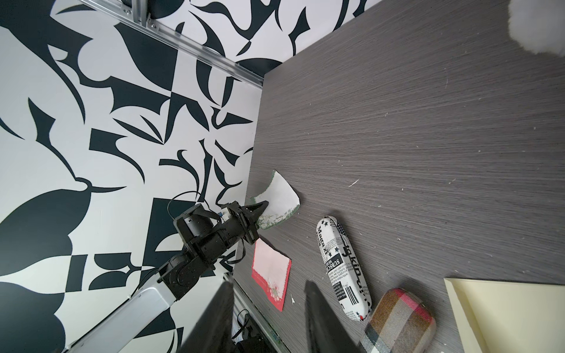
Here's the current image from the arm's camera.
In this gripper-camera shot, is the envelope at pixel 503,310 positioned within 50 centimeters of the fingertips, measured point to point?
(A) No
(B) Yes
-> (B)
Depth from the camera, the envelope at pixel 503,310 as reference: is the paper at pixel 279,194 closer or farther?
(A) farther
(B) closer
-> (A)
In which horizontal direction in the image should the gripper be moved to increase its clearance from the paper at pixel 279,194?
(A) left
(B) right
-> (A)
